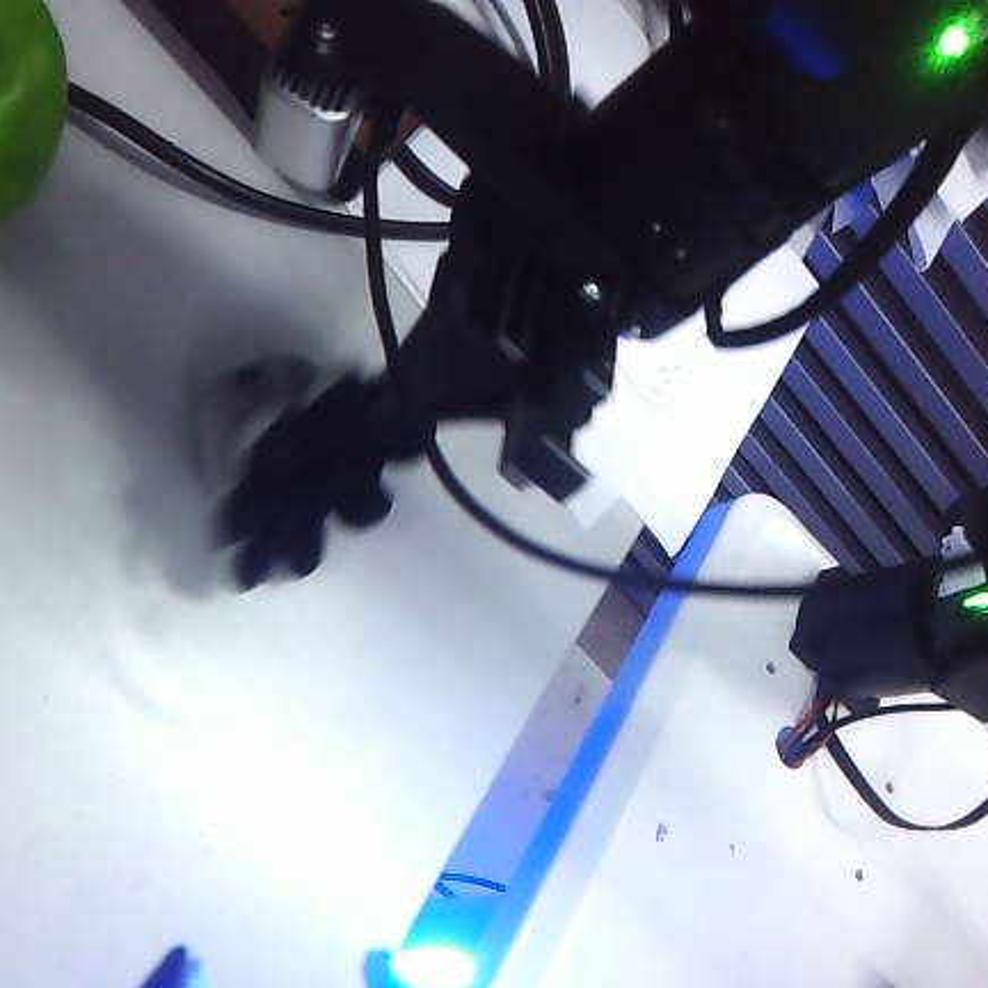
Relative to my fingers, the octopus at pixel (x=241, y=408) is on my left.
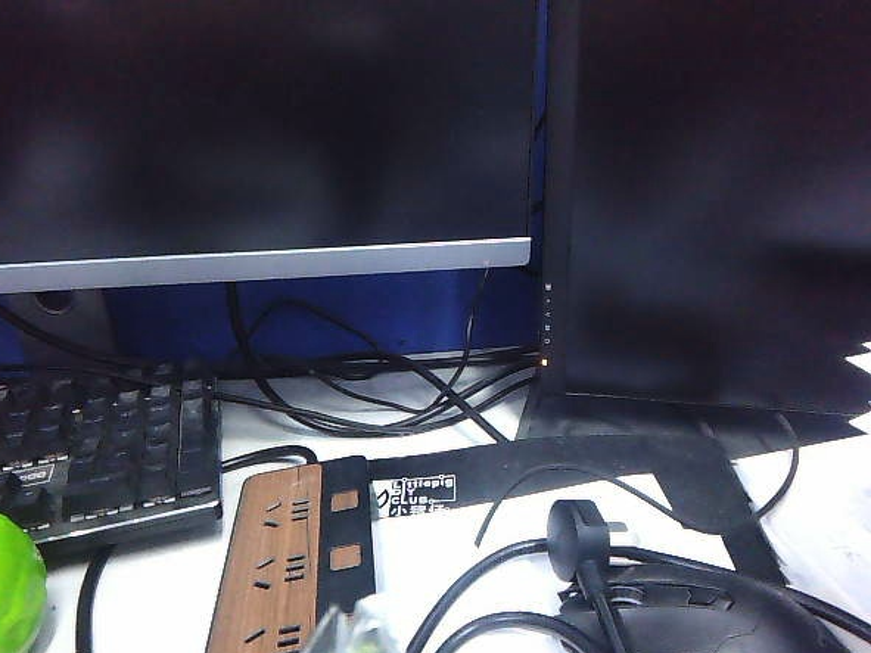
Relative to my fingers, the wood-faced power strip at pixel (x=276, y=591) is on my left.
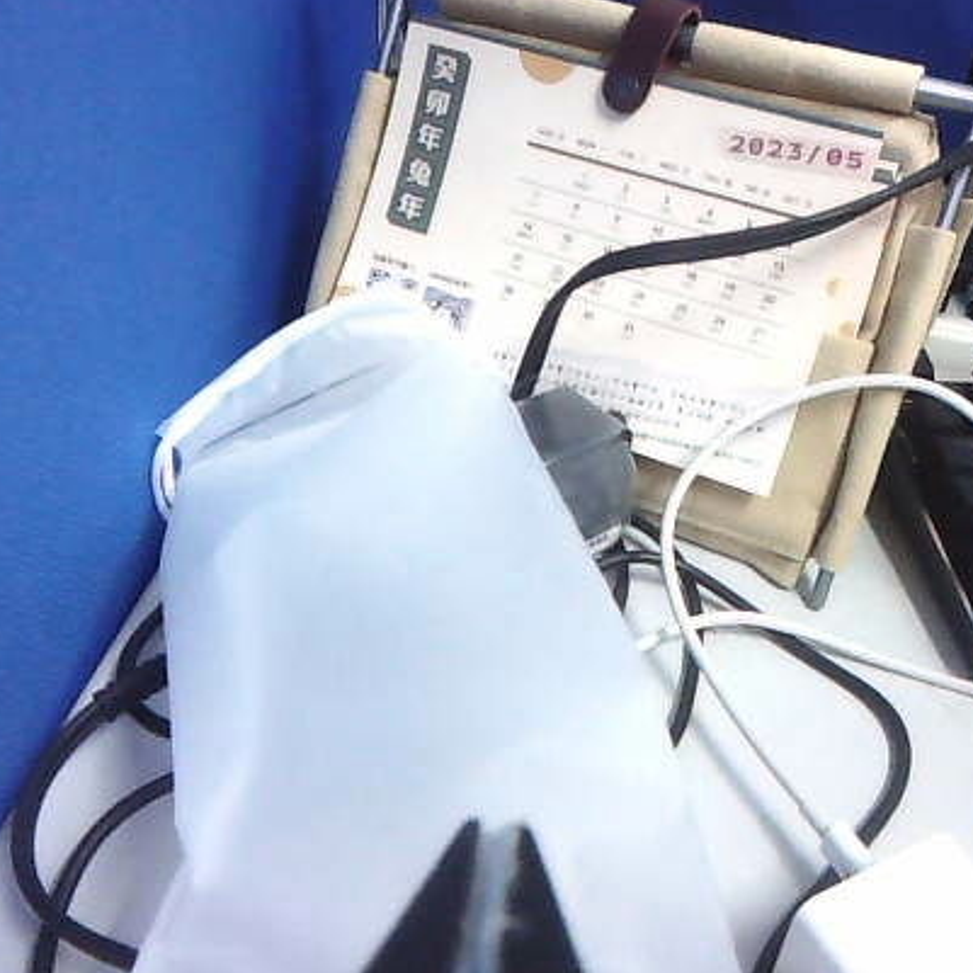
Relative to my fingers, the white cloth pouch at pixel (x=391, y=644) is on my left.
